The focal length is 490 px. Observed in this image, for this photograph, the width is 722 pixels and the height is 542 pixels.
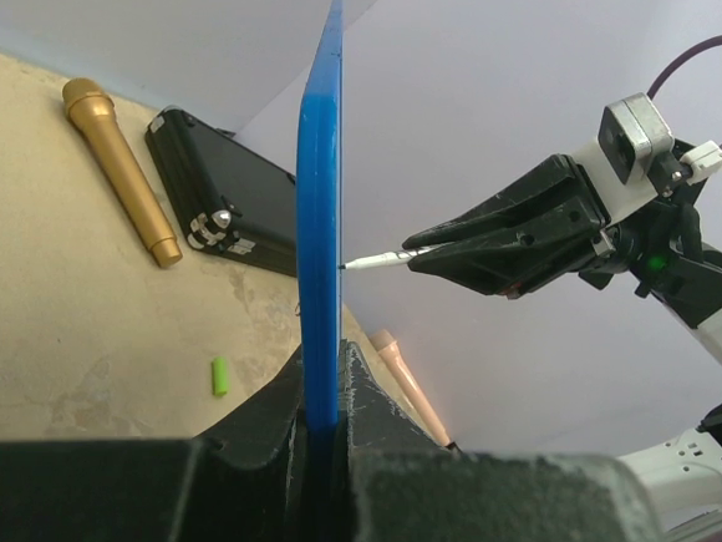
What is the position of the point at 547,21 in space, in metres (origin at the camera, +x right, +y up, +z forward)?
(0.311, 0.416, 0.804)

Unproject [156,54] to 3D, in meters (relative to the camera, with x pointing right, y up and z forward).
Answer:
(-0.292, 0.308, 0.683)

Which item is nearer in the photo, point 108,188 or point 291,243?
point 108,188

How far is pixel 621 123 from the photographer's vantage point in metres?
0.292

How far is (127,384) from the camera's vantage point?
0.385 metres

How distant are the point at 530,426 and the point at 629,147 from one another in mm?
653

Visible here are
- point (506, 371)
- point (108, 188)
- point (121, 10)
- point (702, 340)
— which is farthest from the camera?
point (506, 371)

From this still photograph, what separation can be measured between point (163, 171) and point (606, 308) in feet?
2.300

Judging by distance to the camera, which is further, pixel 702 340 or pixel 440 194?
pixel 440 194

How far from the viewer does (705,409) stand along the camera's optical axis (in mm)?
749

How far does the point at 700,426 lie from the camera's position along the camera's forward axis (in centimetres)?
53.1

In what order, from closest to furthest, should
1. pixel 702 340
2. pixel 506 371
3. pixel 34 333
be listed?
1. pixel 34 333
2. pixel 702 340
3. pixel 506 371

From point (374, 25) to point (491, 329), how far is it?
0.597 meters

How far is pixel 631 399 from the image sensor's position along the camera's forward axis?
0.780 metres

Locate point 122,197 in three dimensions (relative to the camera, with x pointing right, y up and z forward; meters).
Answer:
(-0.252, 0.078, 0.508)

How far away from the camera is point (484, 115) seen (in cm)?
84.1

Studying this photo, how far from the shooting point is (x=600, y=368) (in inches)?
31.24

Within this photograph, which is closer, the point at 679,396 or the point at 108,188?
the point at 108,188

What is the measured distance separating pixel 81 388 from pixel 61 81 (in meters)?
0.407

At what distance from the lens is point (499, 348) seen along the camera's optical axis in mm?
844

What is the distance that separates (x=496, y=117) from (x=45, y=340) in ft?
2.434

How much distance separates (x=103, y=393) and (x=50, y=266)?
11.7 cm

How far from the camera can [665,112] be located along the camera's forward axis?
0.750 metres
